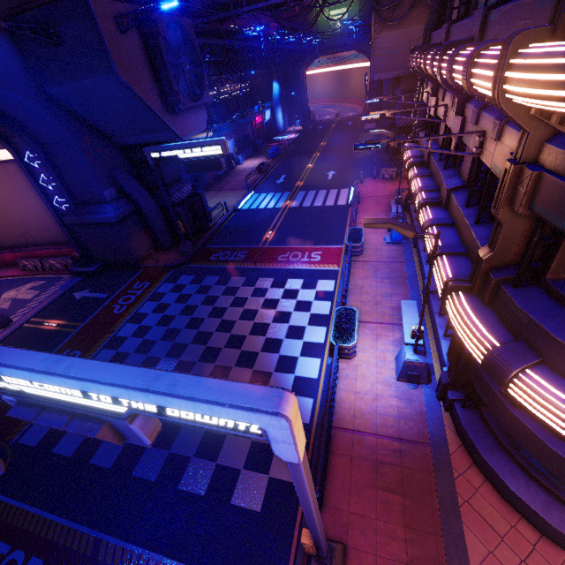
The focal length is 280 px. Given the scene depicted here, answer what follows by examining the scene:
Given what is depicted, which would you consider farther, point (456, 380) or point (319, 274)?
point (319, 274)

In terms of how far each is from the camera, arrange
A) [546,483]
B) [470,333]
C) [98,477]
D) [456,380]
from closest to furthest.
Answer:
1. [470,333]
2. [546,483]
3. [456,380]
4. [98,477]

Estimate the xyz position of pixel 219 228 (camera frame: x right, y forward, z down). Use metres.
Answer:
(-5.38, 24.09, -4.63)

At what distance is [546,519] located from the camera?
6.45 meters

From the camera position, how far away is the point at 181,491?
8758 mm

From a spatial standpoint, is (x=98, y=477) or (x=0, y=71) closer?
(x=98, y=477)

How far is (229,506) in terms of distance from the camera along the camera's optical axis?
8266 millimetres

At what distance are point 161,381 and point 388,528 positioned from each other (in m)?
7.84

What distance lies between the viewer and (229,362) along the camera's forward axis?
12477 mm

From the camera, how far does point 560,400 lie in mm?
4660

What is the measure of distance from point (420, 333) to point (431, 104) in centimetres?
1186

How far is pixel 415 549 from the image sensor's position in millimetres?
6848

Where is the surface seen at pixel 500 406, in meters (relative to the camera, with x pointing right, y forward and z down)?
(5.03, 6.53, 2.87)

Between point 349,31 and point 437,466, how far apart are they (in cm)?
6314

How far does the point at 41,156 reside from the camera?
1711 centimetres

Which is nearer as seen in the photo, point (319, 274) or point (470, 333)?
point (470, 333)

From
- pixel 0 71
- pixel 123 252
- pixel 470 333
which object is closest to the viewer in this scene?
pixel 470 333

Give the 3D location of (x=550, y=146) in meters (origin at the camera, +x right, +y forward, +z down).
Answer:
(4.41, 4.65, -2.25)

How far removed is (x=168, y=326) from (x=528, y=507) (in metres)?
14.8

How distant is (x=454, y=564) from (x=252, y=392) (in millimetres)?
7928

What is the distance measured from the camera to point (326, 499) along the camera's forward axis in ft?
25.9

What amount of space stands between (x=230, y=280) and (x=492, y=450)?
1413cm

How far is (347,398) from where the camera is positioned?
1014 cm
